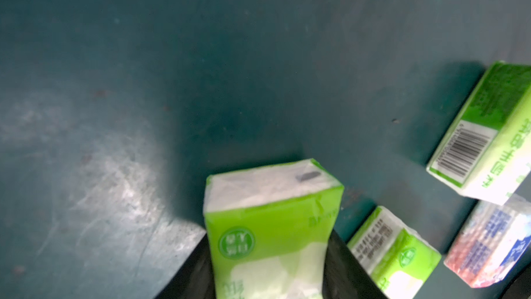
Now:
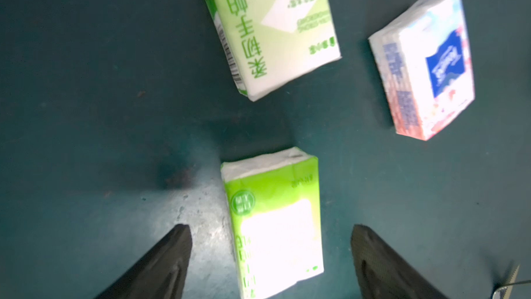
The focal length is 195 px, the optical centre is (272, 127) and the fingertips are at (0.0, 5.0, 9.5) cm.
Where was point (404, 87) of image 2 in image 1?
[488, 243]
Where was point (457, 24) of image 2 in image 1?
out of view
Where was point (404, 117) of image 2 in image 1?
[466, 260]
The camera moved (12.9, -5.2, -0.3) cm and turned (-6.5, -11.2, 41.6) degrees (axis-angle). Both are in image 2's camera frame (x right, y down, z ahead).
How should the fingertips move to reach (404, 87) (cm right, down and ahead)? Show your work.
In image 1: (488, 243)
Lens distortion: small
Corrected for the turn = (488, 243) rotated by (6.5, 11.2, -41.6) degrees = (619, 12)
Disparity in x = 619 - 404 = 215 px
Pixels from centre = 619 - 272 = 347 px
Depth = (focal length × move right - pixels from centre × move ahead) / disparity = (195 × 12.9 - 347 × (-0.3)) / 215 = (2515.5 - (-104.1)) / 215 = 2619.6 / 215 = 12.2 cm
Right of the camera = (x - centre x) × depth / focal length = (404 - 272) × 12.2 / 195 = 8.3 cm
Down from the camera = (y - centre y) × depth / focal length = (87 - 127) × 12.2 / 195 = -2.5 cm
Offset = (right, down, depth) - fingertips = (8.3, -2.5, 12.2) - (0.0, 5.0, 9.5) = (8.3, -7.5, 2.7) cm
Is that point where the fingertips would close? no
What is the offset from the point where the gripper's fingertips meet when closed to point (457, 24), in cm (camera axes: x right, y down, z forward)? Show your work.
In image 1: out of view, so can't triangulate
Depth by eye ≈ 11.9 cm
Right of the camera ≈ 11.3 cm
Down from the camera ≈ -5.9 cm
Offset = (right, down, depth) - fingertips = (11.3, -5.9, 11.9) - (0.0, 5.0, 9.5) = (11.3, -10.9, 2.4) cm
Is that point where the fingertips would close? no
